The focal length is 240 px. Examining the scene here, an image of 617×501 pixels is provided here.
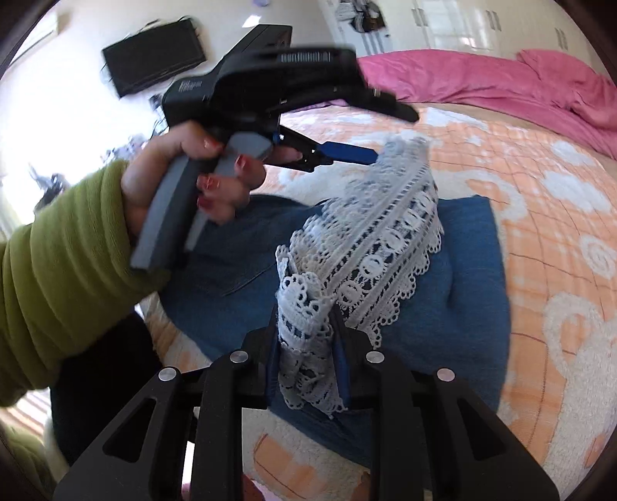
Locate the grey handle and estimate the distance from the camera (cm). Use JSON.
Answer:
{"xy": [162, 223], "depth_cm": 13.1}

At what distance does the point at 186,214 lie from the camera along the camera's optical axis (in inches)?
5.37

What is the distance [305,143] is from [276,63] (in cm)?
9.9

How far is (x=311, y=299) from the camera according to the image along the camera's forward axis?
0.092m

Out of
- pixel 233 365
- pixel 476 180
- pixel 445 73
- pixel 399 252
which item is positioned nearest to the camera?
pixel 233 365

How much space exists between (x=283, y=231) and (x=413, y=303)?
142 millimetres

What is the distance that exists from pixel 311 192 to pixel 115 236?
250 millimetres

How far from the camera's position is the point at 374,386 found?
6.5 cm

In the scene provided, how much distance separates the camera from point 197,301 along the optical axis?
20.5 cm

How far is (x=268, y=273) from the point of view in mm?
203

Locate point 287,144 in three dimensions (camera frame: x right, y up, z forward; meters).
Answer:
(-0.017, 0.094, 0.189)

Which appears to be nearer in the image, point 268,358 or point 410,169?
point 268,358

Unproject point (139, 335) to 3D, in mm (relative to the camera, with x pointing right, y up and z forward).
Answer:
(-202, -99, 220)

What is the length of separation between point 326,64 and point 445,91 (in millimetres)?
724

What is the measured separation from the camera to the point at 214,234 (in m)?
0.252

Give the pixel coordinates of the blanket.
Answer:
(559, 251)

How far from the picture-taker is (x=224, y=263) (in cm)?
22.4

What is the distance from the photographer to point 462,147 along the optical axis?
0.293 m

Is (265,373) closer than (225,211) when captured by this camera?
Yes

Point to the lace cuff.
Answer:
[304,346]
